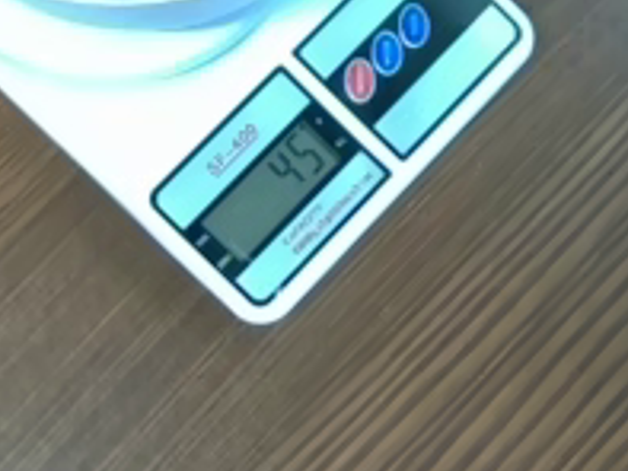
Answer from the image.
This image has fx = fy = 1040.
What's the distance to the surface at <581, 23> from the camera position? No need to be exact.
Its depth is about 399 millimetres.
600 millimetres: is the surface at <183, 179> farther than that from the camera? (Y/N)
N
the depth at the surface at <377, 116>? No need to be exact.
Estimated at 368 millimetres.
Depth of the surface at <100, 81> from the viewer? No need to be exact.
Its depth is about 351 millimetres.
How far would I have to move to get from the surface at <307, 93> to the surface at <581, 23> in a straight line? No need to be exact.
Around 115 millimetres, point to point.
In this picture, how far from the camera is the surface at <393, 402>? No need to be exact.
Looks like 369 millimetres.
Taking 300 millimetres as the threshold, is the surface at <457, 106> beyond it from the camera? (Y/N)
Y
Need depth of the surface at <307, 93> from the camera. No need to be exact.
About 364 millimetres.
